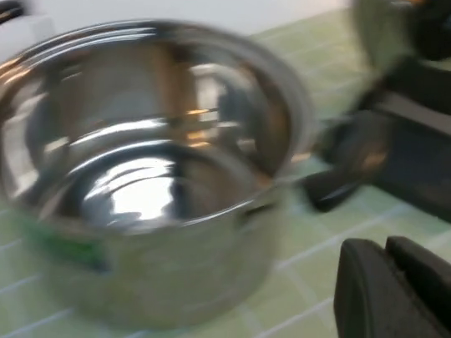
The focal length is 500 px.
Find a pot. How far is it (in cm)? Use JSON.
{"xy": [142, 143], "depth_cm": 48.0}
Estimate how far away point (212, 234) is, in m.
0.300
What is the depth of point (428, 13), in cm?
40.9
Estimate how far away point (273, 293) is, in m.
0.387
